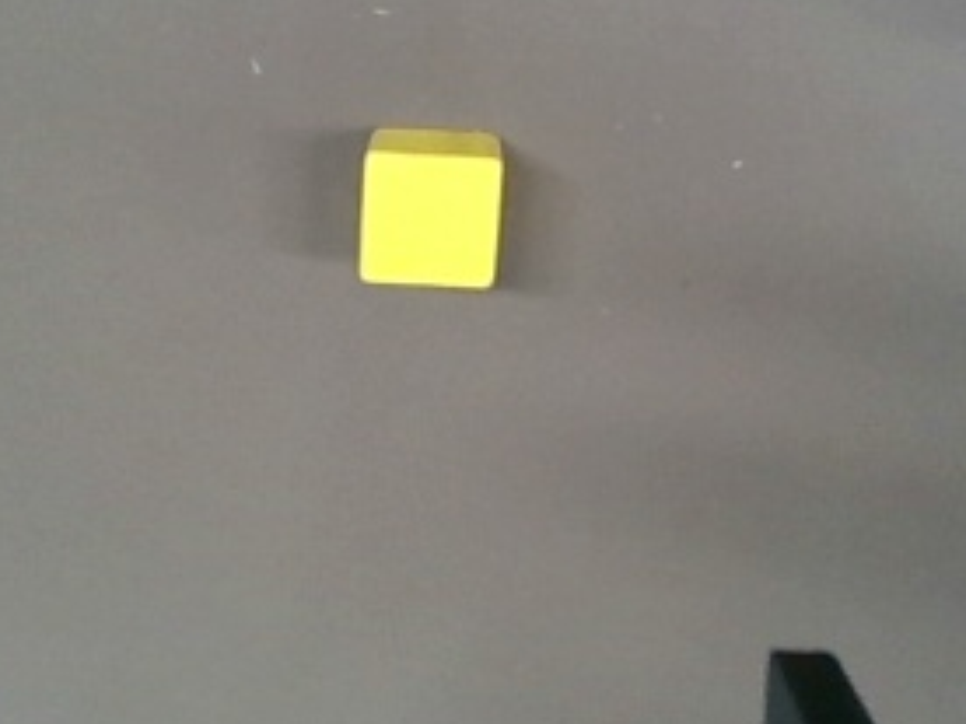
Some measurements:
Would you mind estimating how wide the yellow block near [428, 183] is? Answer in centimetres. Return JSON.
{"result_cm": 4.9}
